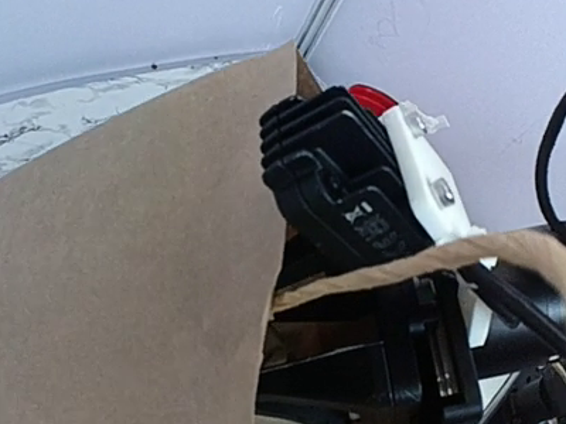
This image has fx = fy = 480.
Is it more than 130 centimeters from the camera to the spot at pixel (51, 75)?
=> nope
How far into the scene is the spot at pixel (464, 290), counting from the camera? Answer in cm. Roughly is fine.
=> ~15 centimeters
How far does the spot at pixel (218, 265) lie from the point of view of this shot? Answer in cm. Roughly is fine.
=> ~12 centimeters
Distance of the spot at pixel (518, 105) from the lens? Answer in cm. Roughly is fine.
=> ~71 centimeters
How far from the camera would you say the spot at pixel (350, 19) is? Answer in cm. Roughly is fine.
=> ~90 centimeters
